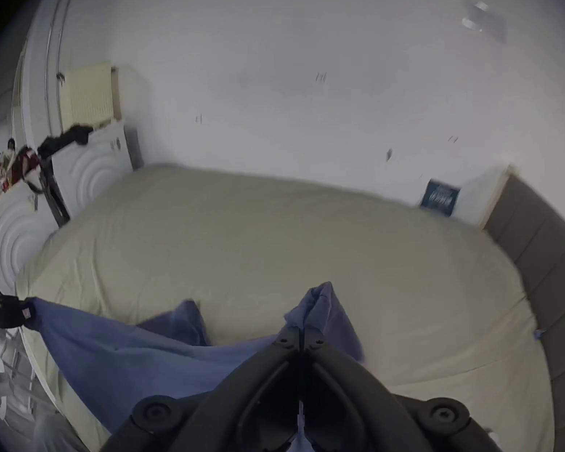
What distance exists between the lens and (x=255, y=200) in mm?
787

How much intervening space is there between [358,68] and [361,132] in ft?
0.909

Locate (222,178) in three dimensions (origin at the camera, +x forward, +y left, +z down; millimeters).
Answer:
(959, 289, -230)

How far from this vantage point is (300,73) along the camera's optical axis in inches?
27.95

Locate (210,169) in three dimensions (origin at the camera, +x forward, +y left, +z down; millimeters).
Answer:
(1127, 416, -324)

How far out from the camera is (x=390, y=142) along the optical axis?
749 millimetres

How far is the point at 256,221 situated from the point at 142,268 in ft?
1.262

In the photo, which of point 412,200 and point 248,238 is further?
point 412,200

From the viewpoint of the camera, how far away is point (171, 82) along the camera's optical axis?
2.911 ft

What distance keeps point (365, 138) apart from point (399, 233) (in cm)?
43.0

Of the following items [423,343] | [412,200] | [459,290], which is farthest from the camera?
[412,200]

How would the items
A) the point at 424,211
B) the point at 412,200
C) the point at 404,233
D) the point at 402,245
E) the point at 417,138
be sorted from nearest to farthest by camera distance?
1. the point at 402,245
2. the point at 404,233
3. the point at 417,138
4. the point at 424,211
5. the point at 412,200

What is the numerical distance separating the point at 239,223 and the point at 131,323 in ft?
1.434

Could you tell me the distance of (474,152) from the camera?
600 millimetres

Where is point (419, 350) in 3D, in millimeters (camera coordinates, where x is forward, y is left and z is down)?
(312, -281, 259)

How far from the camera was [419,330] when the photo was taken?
0.349m

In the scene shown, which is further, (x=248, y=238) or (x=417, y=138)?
(x=417, y=138)

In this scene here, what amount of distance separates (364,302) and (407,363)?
0.566 feet

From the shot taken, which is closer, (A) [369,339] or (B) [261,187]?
(A) [369,339]

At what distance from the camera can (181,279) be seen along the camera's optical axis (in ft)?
1.563

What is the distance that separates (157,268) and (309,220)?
491mm

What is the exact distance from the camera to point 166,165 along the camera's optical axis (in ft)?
3.856

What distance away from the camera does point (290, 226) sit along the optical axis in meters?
0.651
